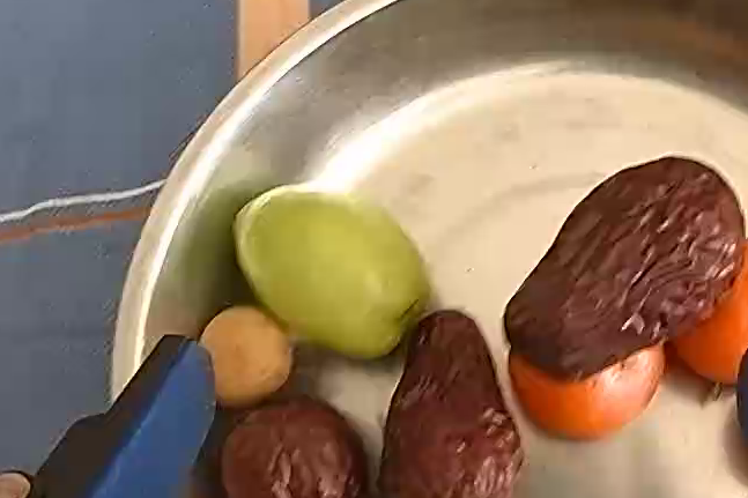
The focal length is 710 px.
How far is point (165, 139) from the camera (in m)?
0.213
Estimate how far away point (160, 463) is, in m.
0.087
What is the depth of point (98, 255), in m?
0.196
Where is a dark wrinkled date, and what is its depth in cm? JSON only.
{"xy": [637, 266], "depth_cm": 12.9}
